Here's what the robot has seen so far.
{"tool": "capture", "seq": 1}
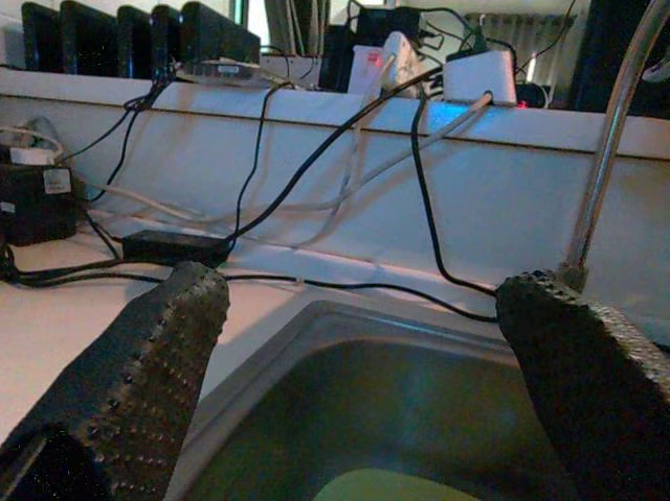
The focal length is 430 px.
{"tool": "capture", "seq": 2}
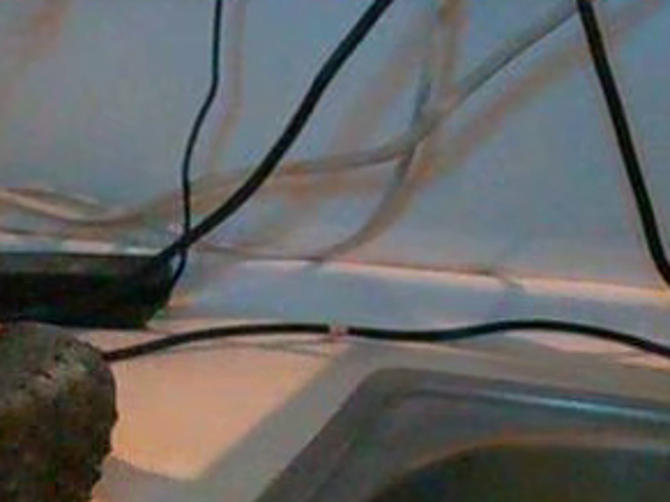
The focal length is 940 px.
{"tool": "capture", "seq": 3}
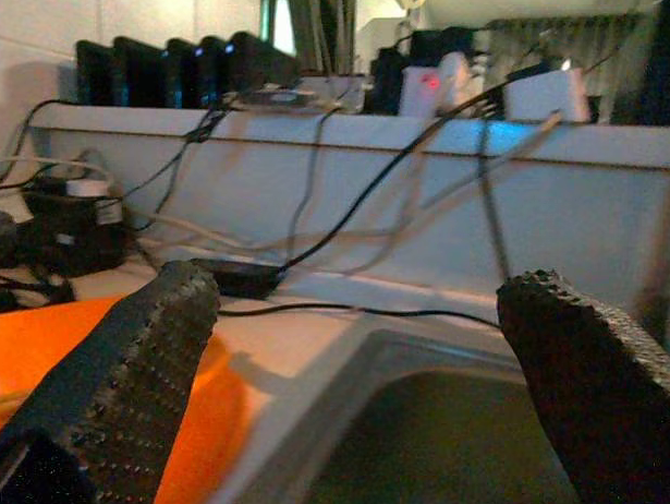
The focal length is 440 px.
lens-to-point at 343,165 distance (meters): 0.523
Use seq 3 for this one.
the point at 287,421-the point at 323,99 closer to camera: point at 287,421
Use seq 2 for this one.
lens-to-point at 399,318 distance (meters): 0.522
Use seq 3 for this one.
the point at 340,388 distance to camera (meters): 0.380
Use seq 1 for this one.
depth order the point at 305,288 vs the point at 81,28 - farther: point at 81,28
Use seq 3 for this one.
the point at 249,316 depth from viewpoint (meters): 0.512
